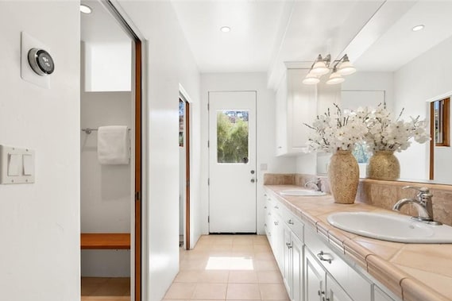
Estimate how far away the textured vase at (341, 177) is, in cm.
163.4
